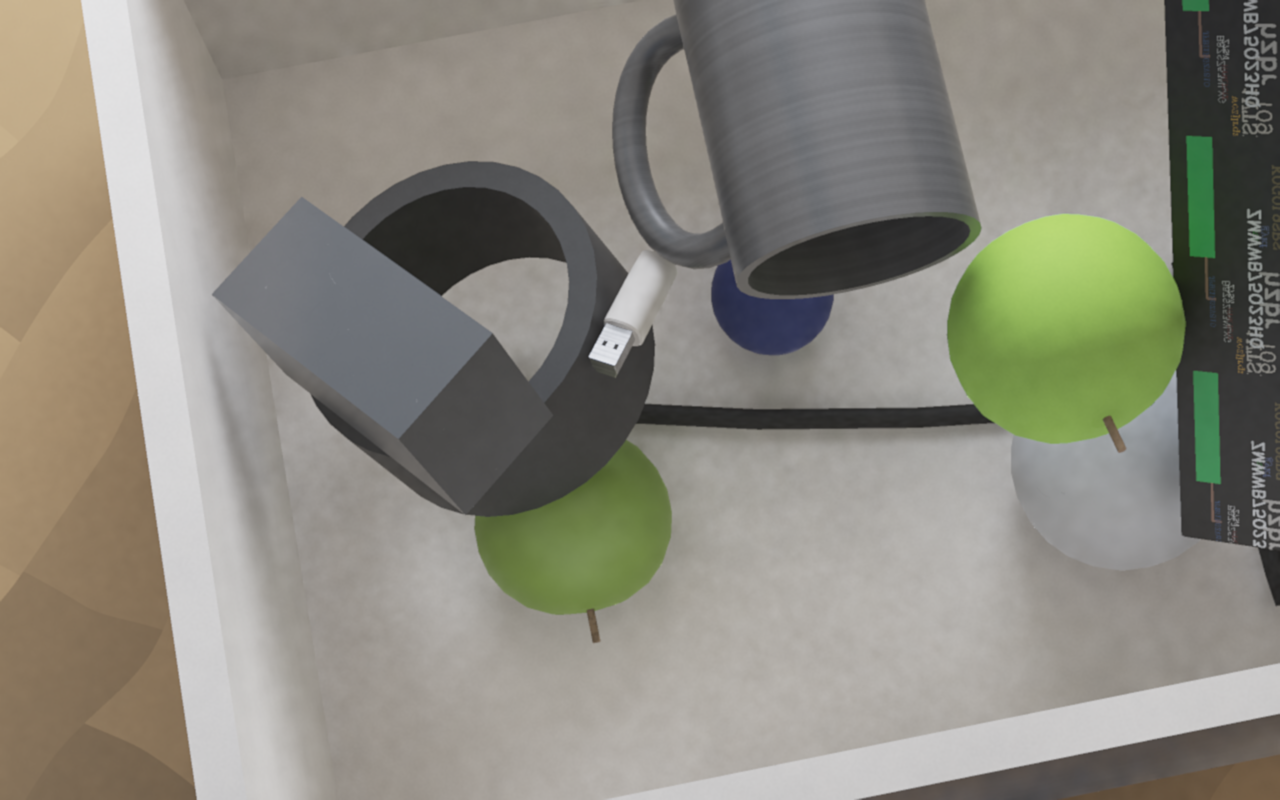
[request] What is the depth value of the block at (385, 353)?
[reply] around 0.582 metres
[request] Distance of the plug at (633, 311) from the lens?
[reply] around 0.624 metres
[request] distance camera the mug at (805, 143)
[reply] around 0.566 metres
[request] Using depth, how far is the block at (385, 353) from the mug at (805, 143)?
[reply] around 0.120 metres
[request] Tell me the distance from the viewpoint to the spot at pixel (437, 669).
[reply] around 0.709 metres
